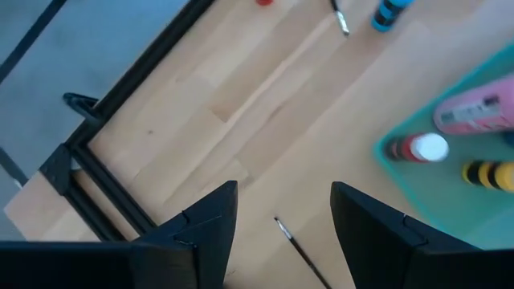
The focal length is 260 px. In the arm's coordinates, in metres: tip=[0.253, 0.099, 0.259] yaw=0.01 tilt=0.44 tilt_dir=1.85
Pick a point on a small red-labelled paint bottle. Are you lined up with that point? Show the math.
Small red-labelled paint bottle: pixel (420, 148)
Where the gripper would land: (290, 173)
Error right in the picture ≈ 0.132 m
Error up in the picture ≈ 0.029 m
Picture right, in the arm's axes = (cos(yaw), sin(yaw)) = (cos(0.01), sin(0.01)) = (1.000, 0.010)
Picture up, in the arm's axes = (-sin(yaw), cos(yaw)) = (-0.010, 1.000)
Move = error right × picture right + error up × picture up = 0.132 × (1.000, 0.010) + 0.029 × (-0.010, 1.000) = (0.132, 0.030) m
New position = tip + move = (0.253, 0.099) + (0.132, 0.030) = (0.385, 0.129) m
Distance to move = √(0.132² + 0.030²) = 0.135 m
Lined up (within 0.02 m)? 0.135 ≥ 0.02, so no
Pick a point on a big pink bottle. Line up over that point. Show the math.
Big pink bottle: pixel (477, 111)
Where the gripper would land: (290, 173)
Error right in the picture ≈ 0.191 m
Error up in the picture ≈ 0.064 m
Picture right, in the arm's axes = (cos(yaw), sin(yaw)) = (cos(0.01), sin(0.01)) = (1.000, 0.010)
Picture up, in the arm's axes = (-sin(yaw), cos(yaw)) = (-0.010, 1.000)
Move = error right × picture right + error up × picture up = 0.191 × (1.000, 0.010) + 0.064 × (-0.010, 1.000) = (0.190, 0.066) m
New position = tip + move = (0.253, 0.099) + (0.190, 0.066) = (0.443, 0.165) m
Distance to move = √(0.190² + 0.066²) = 0.201 m
Lined up before moving (within 0.02 m)? 0.201 ≥ 0.02, so no
